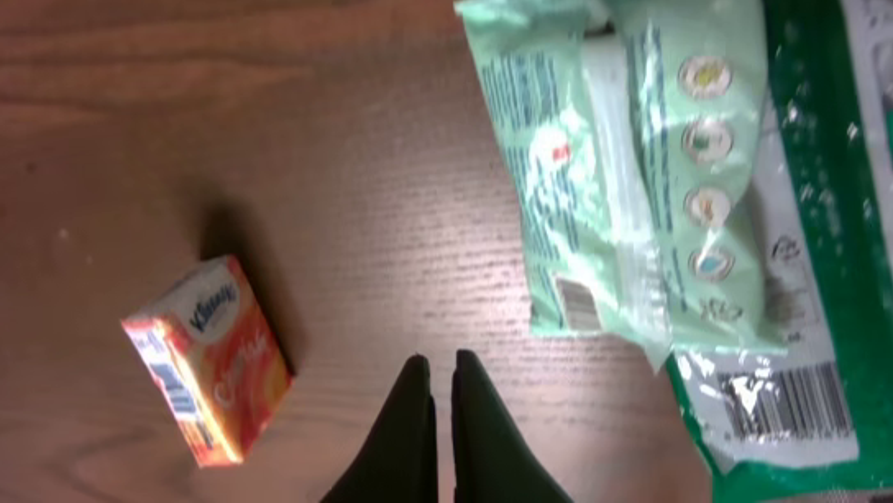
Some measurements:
[INFO] the small orange packet located at (x=201, y=336) span across (cm): 5
[INFO] the dark green package located at (x=833, y=418) camera depth (cm): 18
[INFO] line length the pale green wipes pack located at (x=624, y=109) to the small orange packet located at (x=201, y=336) (cm): 18
[INFO] farther from camera (the small orange packet located at (x=201, y=336) vs the pale green wipes pack): small orange packet
